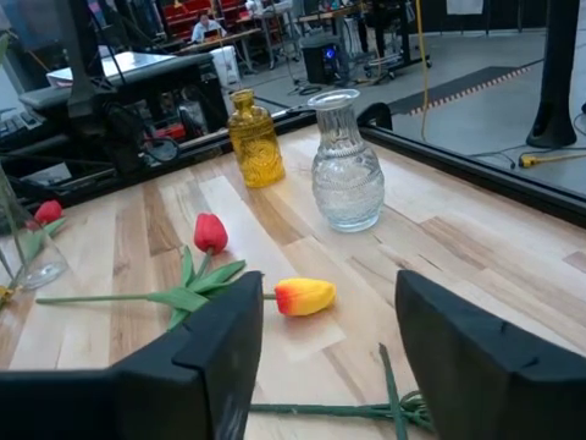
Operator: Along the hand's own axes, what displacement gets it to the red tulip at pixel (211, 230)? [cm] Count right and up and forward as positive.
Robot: -9.8, -9.7, 28.7
